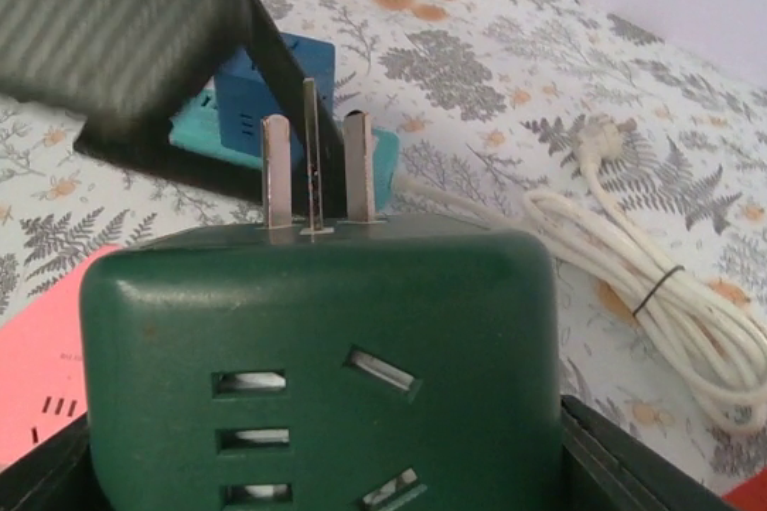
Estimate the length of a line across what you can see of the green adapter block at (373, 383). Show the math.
Physical size ≈ 5.5 cm
Endpoints: (87, 383), (558, 383)
Size in the image = 558 − 87 = 471 px
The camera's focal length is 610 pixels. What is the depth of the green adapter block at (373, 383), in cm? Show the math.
Depth = focal length × physical size ÷ size in the image = 610 × 5.5 ÷ 471 = 7.1 cm
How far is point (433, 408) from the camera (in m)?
0.067
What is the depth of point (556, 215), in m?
0.376
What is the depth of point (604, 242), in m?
0.354
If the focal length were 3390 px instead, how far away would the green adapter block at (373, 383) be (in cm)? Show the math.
Depth = focal length × physical size ÷ size in the image = 3390 × 5.5 ÷ 471 = 39.6 cm
